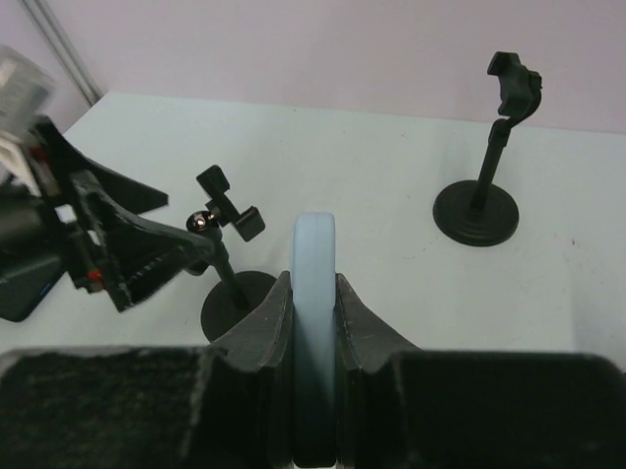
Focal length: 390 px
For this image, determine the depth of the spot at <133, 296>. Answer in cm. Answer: 27.1 centimetres.
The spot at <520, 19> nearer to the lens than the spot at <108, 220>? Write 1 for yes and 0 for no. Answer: 0
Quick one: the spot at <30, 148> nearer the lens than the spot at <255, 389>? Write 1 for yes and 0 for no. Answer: 0
